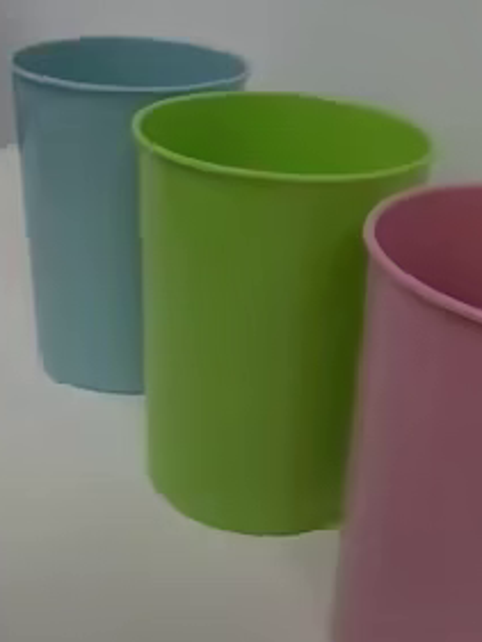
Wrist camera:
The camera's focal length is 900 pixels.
The z-distance from the camera to pixel [37, 197] is 0.61 metres.
Ranking pixel [51, 636] and pixel [469, 567] by depth, the farther comes out as pixel [51, 636].
Of pixel [364, 403] and pixel [291, 323], the more distant from the viewpoint is pixel [291, 323].
The depth at pixel [142, 167] is 0.47 metres.
